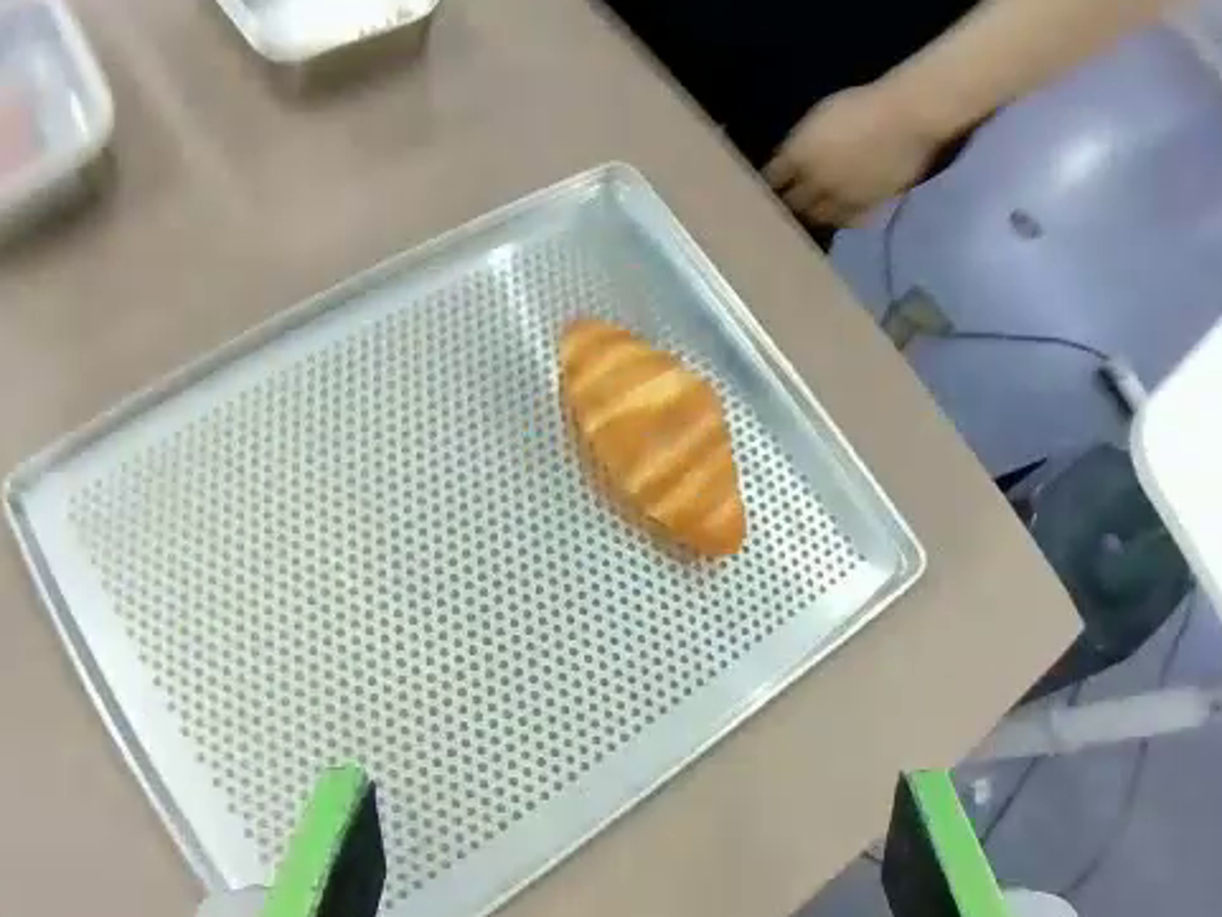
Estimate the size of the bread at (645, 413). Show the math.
Real size ≈ 13.9 cm
Endpoints: (591, 320), (727, 552)
Size in the image = √((727 - 591)² + (552 - 320)²) = 269 px
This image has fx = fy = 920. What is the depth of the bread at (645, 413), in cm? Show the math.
Depth = focal length · real size / size in the image = 920 · 13.9 / 269 = 47.5 cm
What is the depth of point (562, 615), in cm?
45.3
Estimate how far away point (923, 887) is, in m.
0.11
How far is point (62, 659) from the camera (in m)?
0.39
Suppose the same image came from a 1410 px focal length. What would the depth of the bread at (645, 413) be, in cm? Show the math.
Depth = focal length · real size / size in the image = 1410 · 13.9 / 269 = 72.9 cm
